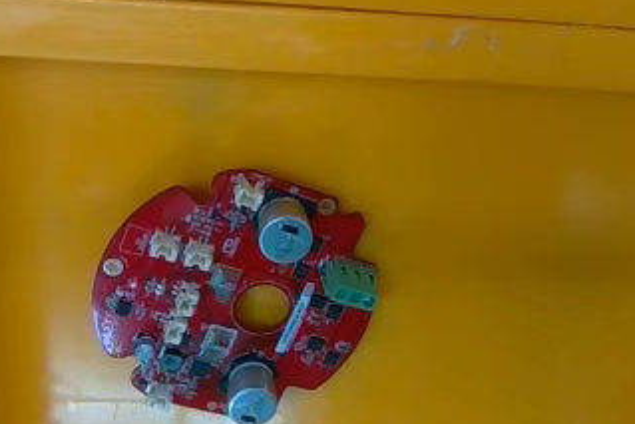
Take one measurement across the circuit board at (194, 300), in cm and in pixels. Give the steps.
True size ~ 8.5 cm
Opposite edges: (97, 326), (351, 258)
Size in the image = sqrt((351 - 97)**2 + (326 - 258)**2) = 263 px
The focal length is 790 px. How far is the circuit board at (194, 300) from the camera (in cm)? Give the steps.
Depth = focal length * true size / size in the image = 790 * 8.5 / 263 = 25.5 cm
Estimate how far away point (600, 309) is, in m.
0.28
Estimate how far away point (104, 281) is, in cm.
24.8
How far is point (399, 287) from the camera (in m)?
0.27
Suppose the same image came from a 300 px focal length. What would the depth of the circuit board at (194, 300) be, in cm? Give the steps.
Depth = focal length * true size / size in the image = 300 * 8.5 / 263 = 9.7 cm
